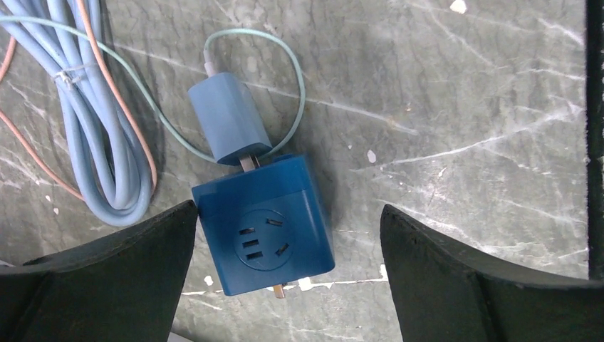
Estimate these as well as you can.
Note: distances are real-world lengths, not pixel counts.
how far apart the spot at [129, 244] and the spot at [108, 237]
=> About 0.4 inches
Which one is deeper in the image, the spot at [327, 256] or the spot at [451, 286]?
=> The spot at [327, 256]
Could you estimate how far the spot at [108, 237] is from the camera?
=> About 3.7 inches
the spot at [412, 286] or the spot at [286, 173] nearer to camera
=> The spot at [412, 286]
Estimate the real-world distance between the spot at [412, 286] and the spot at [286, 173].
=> About 2.9 inches
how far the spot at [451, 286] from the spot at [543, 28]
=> About 7.6 inches
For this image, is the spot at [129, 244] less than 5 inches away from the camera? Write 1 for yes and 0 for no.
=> 1
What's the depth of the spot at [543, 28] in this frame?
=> About 7.3 inches
